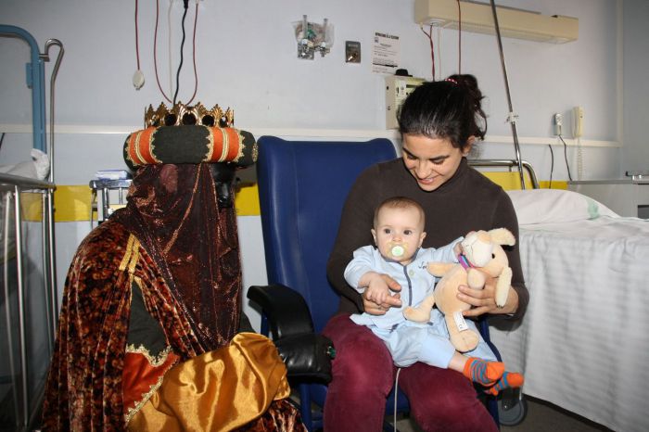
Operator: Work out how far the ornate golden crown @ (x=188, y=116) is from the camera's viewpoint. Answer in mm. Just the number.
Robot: 1504
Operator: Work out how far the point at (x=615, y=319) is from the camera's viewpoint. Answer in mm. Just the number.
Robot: 1602
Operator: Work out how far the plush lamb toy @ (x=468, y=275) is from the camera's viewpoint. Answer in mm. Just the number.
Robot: 1358
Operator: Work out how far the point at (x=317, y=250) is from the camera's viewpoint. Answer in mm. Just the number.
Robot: 1652
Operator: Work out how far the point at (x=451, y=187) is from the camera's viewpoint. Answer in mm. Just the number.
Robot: 1563
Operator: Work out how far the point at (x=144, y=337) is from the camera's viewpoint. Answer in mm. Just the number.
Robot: 1354
